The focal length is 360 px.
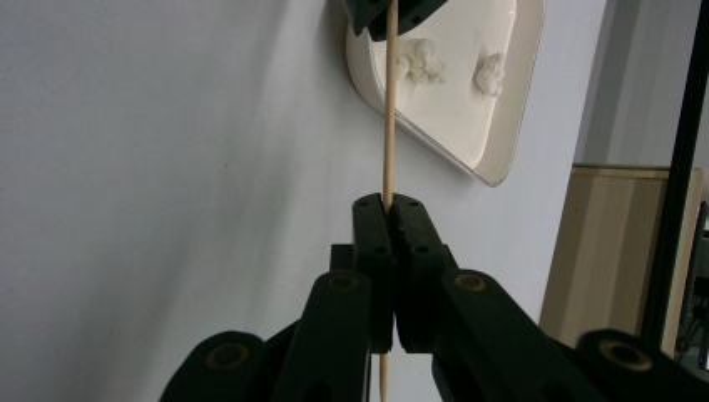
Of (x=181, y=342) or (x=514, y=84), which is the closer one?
(x=181, y=342)

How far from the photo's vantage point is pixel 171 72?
9.5cm

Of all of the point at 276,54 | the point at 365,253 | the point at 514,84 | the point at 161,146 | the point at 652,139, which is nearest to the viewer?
the point at 365,253

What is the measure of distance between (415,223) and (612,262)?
135.8 cm

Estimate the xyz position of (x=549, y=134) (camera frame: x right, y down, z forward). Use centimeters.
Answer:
(18.4, -6.2, 34.1)

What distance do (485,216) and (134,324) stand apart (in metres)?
0.221

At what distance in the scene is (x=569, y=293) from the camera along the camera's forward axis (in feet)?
3.993

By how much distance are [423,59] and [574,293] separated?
1.326m

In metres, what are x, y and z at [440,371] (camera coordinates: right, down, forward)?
(0.017, 0.033, 0.070)

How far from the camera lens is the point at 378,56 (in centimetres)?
15.1

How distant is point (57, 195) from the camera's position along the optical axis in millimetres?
80

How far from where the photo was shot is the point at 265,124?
0.117 m

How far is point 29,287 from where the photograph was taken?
0.079 m

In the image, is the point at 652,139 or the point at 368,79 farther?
the point at 652,139

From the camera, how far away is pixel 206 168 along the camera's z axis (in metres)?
0.105

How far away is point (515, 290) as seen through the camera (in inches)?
12.71

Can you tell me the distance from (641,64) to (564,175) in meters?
1.214
